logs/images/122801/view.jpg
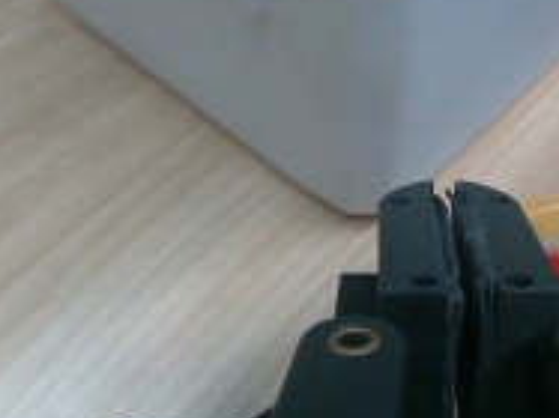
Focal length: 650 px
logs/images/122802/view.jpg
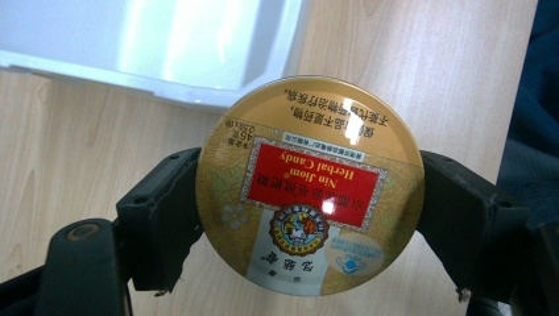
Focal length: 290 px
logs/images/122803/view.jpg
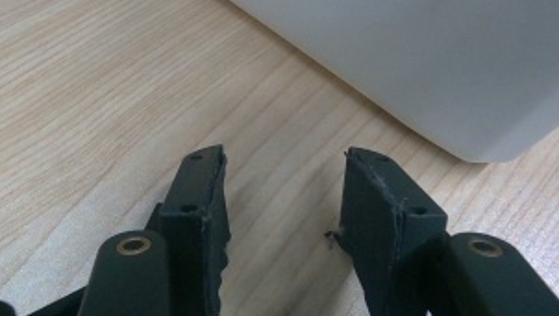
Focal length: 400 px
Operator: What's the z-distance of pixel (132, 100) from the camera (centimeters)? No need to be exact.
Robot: Its depth is about 13 centimeters.
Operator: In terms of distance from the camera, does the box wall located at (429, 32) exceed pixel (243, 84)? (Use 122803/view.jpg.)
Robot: no
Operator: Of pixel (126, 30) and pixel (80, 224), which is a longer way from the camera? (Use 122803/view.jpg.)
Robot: Pixel (126, 30), it's more distant.
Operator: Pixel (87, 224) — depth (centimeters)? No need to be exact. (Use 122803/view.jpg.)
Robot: 10 centimeters.
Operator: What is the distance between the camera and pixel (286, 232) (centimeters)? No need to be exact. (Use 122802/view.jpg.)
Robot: Its depth is about 8 centimeters.
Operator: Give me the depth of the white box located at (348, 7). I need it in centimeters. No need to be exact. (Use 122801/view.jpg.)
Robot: About 12 centimeters.
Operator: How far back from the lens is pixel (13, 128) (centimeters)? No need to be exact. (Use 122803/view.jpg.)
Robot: About 12 centimeters.
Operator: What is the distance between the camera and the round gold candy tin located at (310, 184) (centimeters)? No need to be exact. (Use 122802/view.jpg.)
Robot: I'd estimate 8 centimeters.
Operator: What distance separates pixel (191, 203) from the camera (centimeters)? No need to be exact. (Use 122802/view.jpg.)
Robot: Its depth is about 8 centimeters.
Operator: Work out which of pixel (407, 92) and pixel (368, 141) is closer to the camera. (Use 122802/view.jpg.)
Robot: The nearer one is pixel (368, 141).
